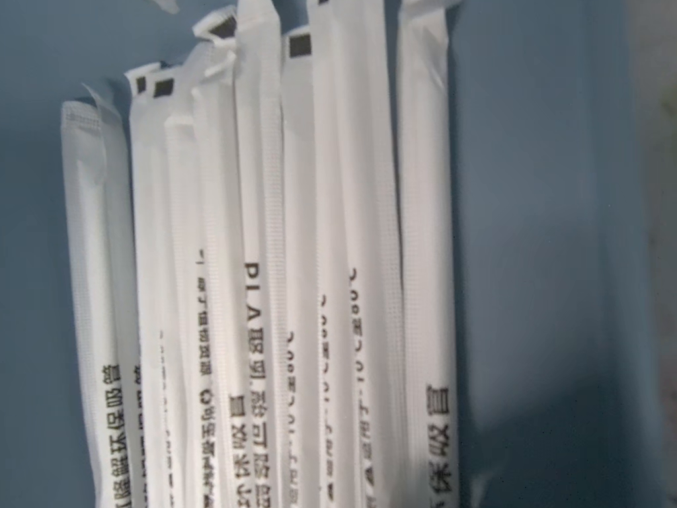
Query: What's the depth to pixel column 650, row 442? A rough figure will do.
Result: 3 in
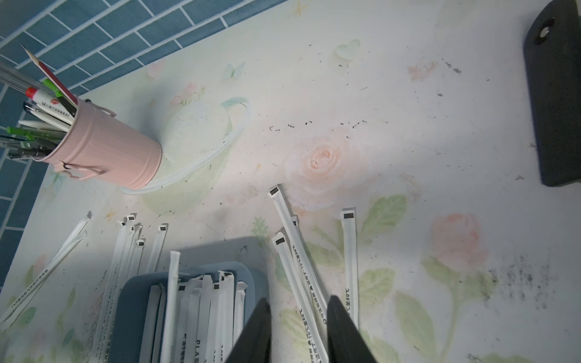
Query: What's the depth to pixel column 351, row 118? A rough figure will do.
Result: 10 in
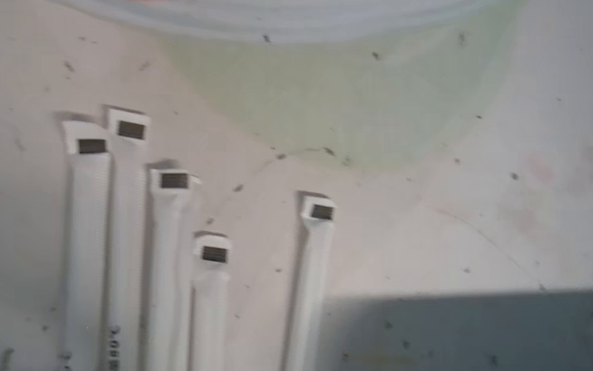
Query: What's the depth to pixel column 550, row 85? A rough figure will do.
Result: 10 in
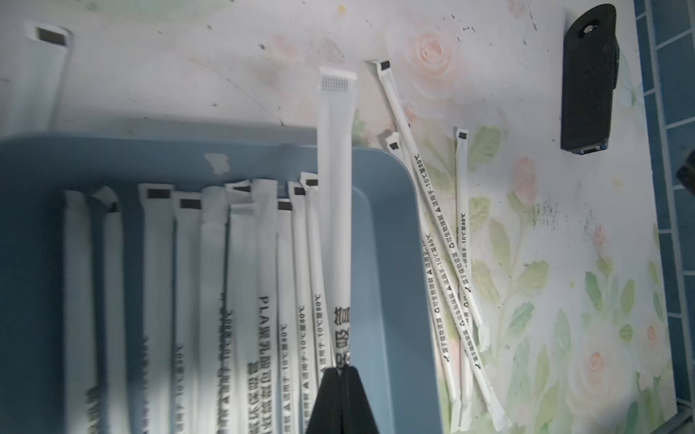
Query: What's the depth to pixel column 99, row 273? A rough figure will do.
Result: 5 in
